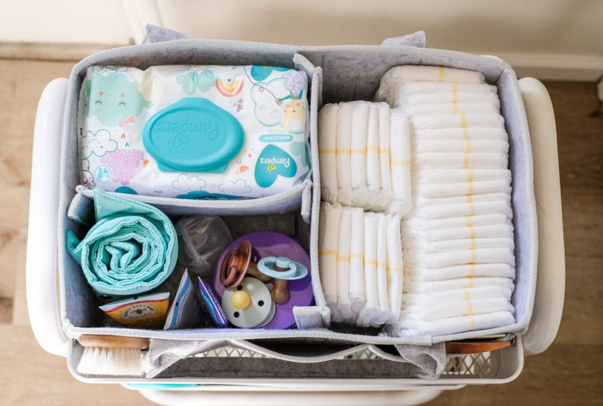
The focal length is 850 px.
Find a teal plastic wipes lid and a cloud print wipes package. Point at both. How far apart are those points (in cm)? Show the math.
Teal plastic wipes lid: pixel (193, 137), depth ≈ 70.8 cm
Cloud print wipes package: pixel (194, 130), depth ≈ 70.9 cm
Offset in the image plane ≈ 0.6 cm
Depth offset = 70.9 - 70.8 = 0.1 cm
Straight-line distance = sqrt(offset in the image plane^2 + depth offset^2) = sqrt(0.6^2 + 0.1^2) = 0.6 cm
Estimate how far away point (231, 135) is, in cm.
70.8
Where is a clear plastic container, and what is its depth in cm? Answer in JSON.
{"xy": [201, 244], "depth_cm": 76.9}
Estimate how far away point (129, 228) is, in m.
0.702
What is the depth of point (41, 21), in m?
0.919
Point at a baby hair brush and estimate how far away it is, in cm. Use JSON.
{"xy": [112, 355], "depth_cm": 69.6}
